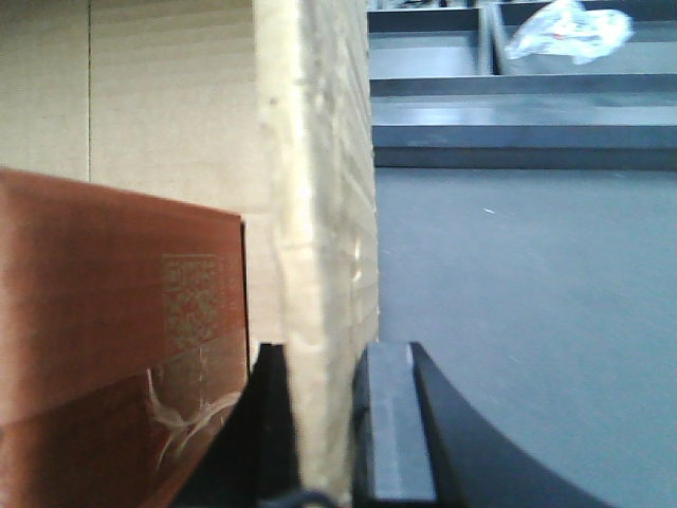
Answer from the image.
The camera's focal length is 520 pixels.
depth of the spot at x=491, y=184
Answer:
around 73.8 cm
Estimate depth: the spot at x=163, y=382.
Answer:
around 20.9 cm
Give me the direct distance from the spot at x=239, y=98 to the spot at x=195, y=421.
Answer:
around 16.5 cm
